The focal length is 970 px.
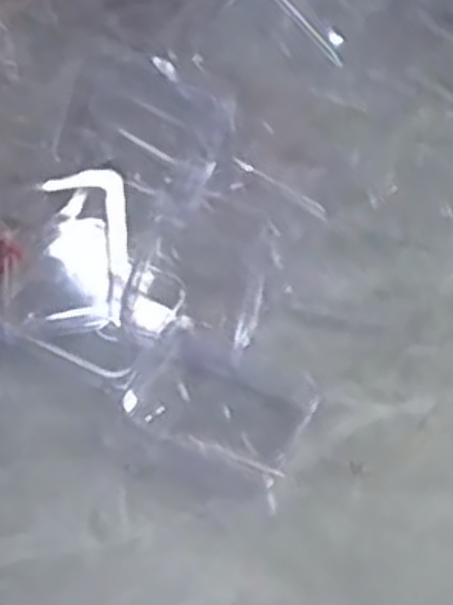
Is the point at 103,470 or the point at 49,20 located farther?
the point at 49,20

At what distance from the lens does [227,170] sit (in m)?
0.519

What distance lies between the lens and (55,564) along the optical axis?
41.2cm

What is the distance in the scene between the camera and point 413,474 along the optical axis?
1.393 feet

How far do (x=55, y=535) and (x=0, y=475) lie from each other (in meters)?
0.042

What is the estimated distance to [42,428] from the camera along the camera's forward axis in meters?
0.446

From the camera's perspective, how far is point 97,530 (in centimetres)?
41.9

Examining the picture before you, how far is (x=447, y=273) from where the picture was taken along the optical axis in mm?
491

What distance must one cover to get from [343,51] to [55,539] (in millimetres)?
333

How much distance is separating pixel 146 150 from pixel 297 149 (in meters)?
0.083

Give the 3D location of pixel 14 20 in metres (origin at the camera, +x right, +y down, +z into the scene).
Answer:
(-0.125, -0.164, 0.593)

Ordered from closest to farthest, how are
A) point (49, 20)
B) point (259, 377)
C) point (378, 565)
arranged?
point (378, 565) → point (259, 377) → point (49, 20)

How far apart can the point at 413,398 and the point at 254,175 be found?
0.150 metres

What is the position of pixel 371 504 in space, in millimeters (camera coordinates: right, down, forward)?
(64, 89, 418)

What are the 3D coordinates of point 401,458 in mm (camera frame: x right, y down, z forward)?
(79, 70, 430)

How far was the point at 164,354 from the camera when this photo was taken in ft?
1.494

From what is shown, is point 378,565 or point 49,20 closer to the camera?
point 378,565

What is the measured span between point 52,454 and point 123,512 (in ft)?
0.145

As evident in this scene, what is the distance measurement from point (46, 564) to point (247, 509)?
0.298ft

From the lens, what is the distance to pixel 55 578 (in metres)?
0.408

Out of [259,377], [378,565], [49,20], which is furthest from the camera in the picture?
[49,20]

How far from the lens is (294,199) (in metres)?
0.515
